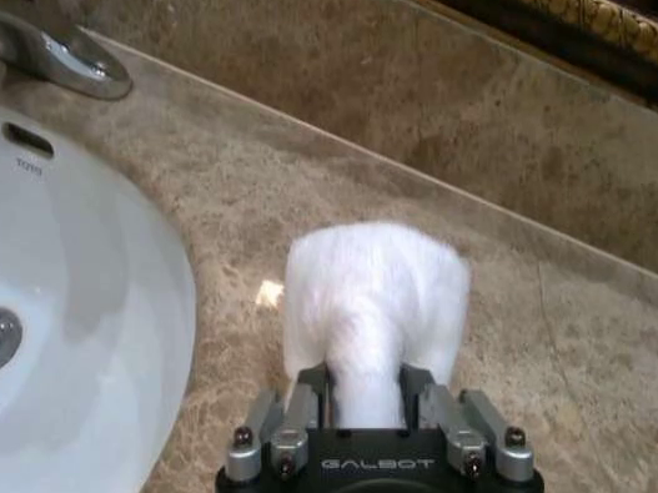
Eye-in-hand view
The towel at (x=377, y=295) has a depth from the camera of 21 cm.
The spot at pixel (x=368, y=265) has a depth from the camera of 22 cm.
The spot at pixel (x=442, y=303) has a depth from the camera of 23 cm.
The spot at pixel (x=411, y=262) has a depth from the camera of 23 cm.
